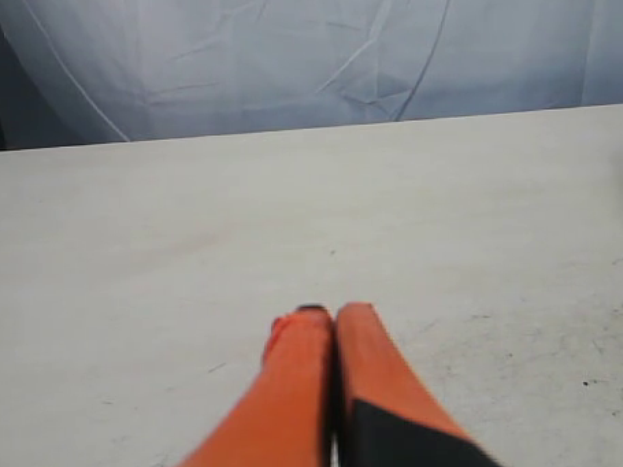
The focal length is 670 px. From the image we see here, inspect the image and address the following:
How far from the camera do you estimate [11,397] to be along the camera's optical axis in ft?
1.277

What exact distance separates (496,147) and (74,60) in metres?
0.442

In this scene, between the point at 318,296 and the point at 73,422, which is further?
the point at 318,296

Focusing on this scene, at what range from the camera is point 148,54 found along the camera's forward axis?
0.688 meters

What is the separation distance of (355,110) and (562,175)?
25.5cm

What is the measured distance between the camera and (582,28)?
72.5 centimetres

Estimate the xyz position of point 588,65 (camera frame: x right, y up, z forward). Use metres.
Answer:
(0.313, 0.190, 0.749)

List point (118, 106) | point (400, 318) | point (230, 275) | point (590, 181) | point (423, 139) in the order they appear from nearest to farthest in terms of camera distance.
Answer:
point (400, 318) < point (230, 275) < point (590, 181) < point (423, 139) < point (118, 106)

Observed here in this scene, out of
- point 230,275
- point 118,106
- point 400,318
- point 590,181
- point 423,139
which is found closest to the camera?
point 400,318

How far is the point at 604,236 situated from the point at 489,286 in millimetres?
114

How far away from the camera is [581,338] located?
0.408 metres

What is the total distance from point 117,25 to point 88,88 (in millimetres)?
84

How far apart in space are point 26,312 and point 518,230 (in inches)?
13.76

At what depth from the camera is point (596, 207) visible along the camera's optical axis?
53.3 centimetres

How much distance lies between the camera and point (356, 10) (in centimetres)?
69.3

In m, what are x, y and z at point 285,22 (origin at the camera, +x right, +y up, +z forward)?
(-0.027, 0.220, 0.689)

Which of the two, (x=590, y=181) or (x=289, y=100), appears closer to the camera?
(x=590, y=181)

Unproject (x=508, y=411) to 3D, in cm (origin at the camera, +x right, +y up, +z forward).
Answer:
(10.4, -9.3, 36.4)

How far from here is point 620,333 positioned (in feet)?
1.346

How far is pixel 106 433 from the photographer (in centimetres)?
36.4

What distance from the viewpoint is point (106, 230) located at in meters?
0.535

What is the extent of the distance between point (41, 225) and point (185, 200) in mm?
113

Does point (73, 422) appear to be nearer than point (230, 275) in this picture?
Yes
